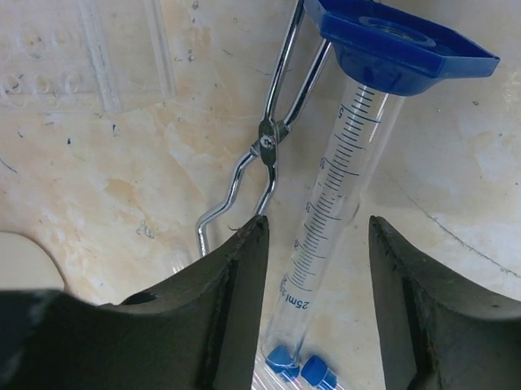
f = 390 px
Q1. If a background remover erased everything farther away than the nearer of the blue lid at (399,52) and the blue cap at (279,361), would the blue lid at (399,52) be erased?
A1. no

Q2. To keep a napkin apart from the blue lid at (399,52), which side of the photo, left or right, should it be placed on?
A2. left

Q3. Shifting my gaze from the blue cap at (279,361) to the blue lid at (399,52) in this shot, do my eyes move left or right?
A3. right

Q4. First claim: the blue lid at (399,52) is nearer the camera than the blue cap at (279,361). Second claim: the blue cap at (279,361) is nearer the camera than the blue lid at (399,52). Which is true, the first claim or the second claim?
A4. the first claim

